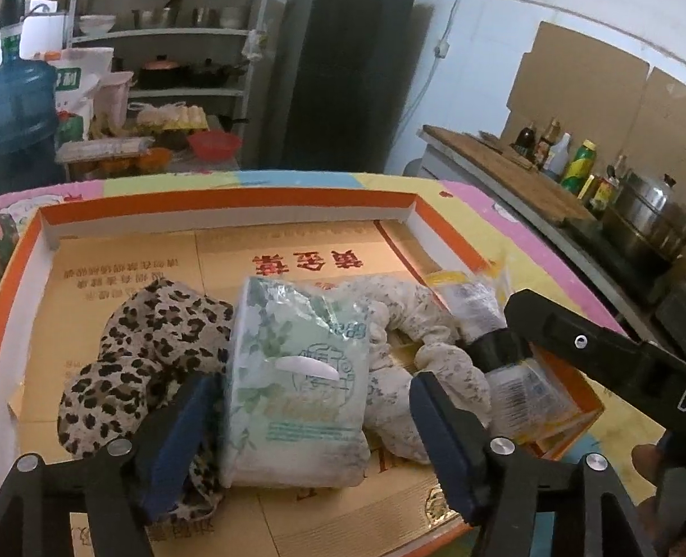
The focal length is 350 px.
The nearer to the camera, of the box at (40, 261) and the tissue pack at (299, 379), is the tissue pack.
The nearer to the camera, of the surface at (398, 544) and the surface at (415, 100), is the surface at (398, 544).
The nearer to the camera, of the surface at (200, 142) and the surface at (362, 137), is the surface at (200, 142).
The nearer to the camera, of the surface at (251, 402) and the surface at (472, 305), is the surface at (251, 402).
